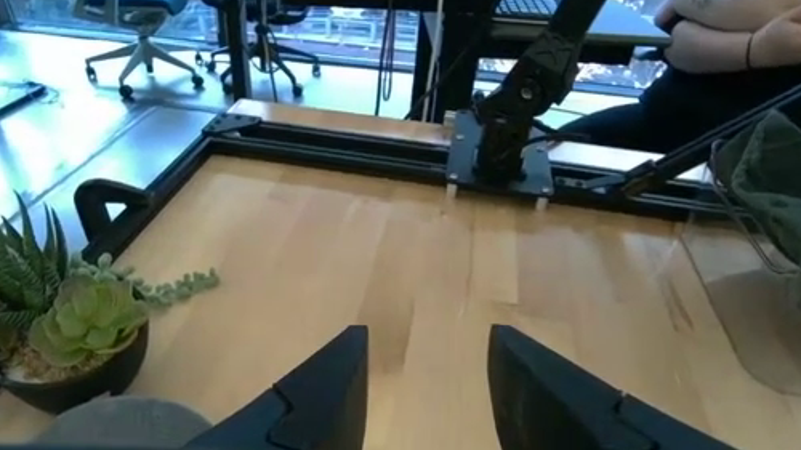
| jaw tip to the succulent at x=58, y=313 distance | 0.308 meters |
| the hat at x=112, y=423 lateral side | left |
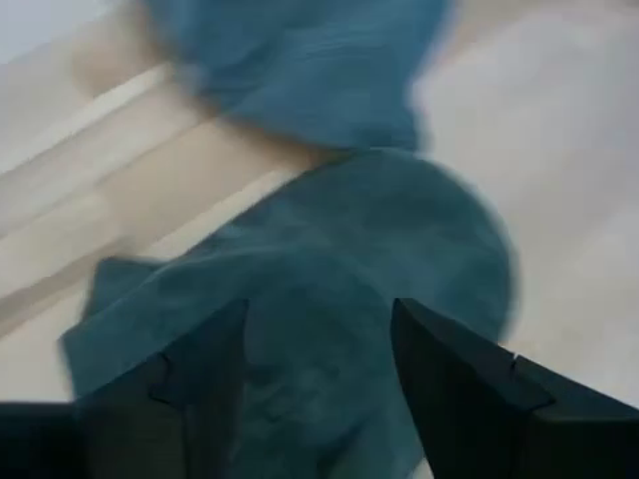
| jaw tip to the crown at x=344, y=266 distance | 0.093 meters |
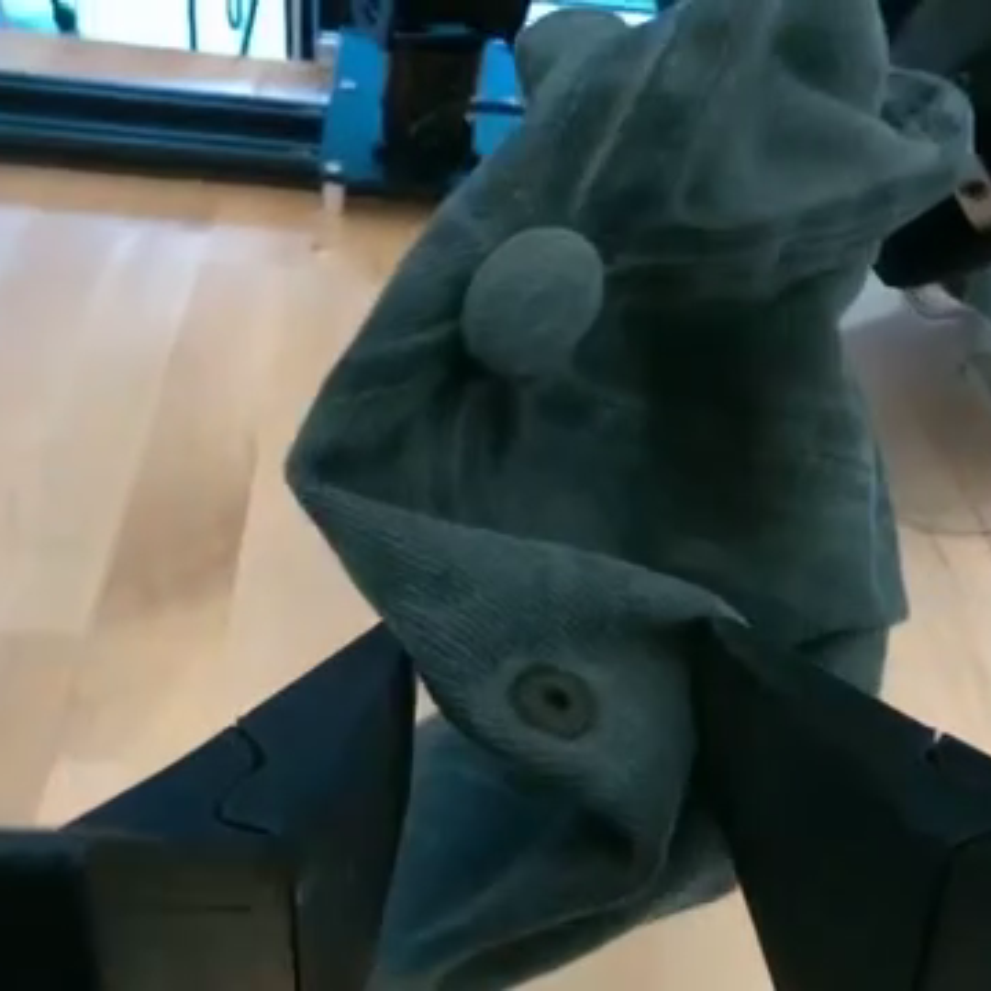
| jaw tip to the eyelet distance | 0.014 meters |
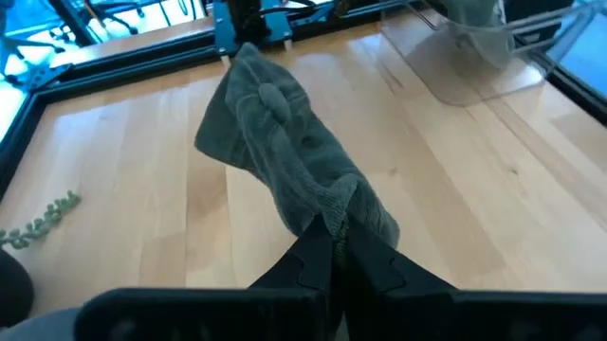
| jaw tip to the hat at x=327, y=216 distance | 0.014 meters |
